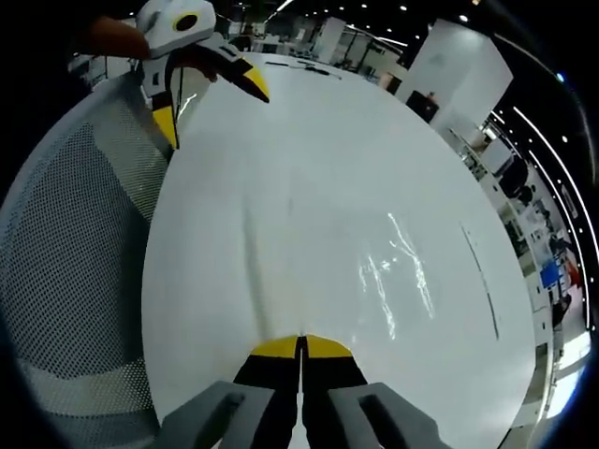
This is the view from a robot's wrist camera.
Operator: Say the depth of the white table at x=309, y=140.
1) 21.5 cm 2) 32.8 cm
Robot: 2)
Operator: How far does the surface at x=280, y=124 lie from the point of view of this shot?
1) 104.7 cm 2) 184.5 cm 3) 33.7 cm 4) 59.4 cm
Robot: 3)
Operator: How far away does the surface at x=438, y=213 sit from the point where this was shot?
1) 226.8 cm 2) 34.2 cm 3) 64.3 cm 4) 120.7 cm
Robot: 2)
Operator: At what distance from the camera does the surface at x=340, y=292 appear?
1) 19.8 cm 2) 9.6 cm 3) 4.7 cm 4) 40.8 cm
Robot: 1)
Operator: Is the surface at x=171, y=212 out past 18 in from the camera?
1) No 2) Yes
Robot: 1)
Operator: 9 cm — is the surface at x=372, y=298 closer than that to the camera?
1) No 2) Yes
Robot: 1)
